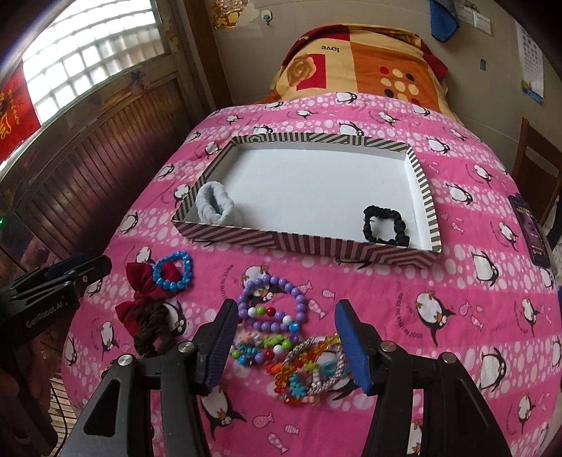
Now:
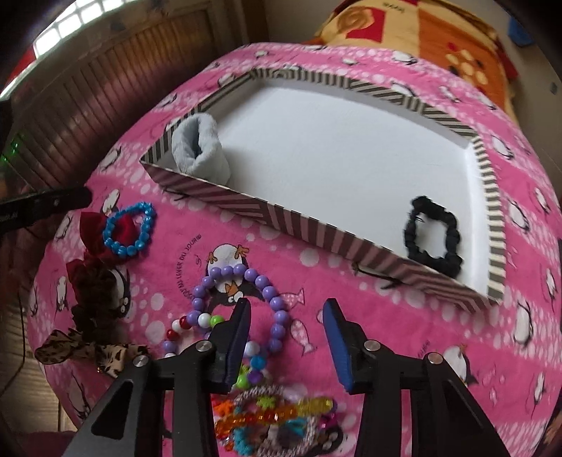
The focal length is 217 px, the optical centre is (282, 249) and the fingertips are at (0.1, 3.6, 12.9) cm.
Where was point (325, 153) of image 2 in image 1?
[302, 194]
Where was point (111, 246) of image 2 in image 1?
[163, 284]
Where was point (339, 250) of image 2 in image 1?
[325, 252]
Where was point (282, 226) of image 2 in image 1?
[287, 246]
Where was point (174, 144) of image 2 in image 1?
[201, 206]
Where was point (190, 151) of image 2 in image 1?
[213, 209]
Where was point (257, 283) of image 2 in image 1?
[280, 284]
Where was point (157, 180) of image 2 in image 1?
[186, 234]
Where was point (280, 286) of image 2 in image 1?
[295, 282]
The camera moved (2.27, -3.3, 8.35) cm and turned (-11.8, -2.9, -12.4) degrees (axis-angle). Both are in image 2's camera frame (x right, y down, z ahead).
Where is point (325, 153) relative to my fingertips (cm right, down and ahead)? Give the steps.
In image 1: (302, 194)
Lens distortion: small
With the camera's turn undone = (302, 194) rotated by (11.8, 2.9, 12.4) degrees = (332, 150)
Shift in x = 332 − 325 = 7 px, too small to triangulate
Depth ≈ 18.9 cm
Right of the camera ≈ 4.0 cm
Down from the camera ≈ -9.1 cm
Offset = (right, down, depth) − fingertips = (4.0, -9.1, 18.9) − (0.1, 3.6, 12.9) = (3.9, -12.7, 6.0) cm
Would the fingertips close on that exact spot? no
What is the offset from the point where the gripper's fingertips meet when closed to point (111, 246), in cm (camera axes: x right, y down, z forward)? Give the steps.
In image 1: (163, 284)
Lens distortion: too large to triangulate
Depth ≈ 14.9 cm
Right of the camera ≈ -15.3 cm
Down from the camera ≈ -0.2 cm
Offset = (right, down, depth) − fingertips = (-15.3, -0.2, 14.9) − (0.1, 3.6, 12.9) = (-15.4, -3.8, 2.0) cm
Would the fingertips close on that exact spot? no
